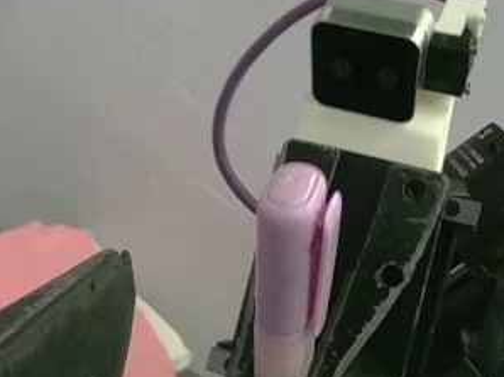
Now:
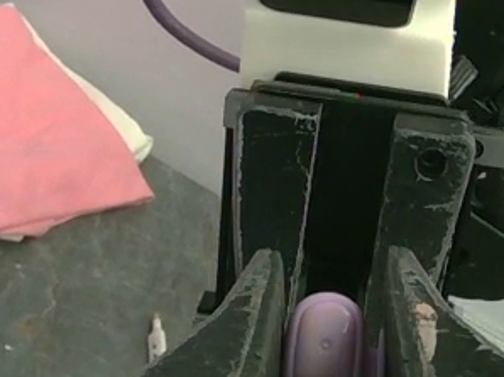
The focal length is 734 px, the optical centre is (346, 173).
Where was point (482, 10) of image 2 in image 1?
moved
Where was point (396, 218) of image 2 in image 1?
moved
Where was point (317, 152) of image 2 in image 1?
moved
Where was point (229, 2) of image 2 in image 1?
hidden
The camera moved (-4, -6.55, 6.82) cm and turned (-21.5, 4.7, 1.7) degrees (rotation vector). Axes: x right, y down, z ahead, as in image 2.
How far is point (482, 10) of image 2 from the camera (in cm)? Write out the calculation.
In image 1: it moved, so can't triangulate
Depth ≈ 25.8 cm
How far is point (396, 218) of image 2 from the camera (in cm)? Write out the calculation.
In image 1: it moved, so can't triangulate
Depth ≈ 18.9 cm
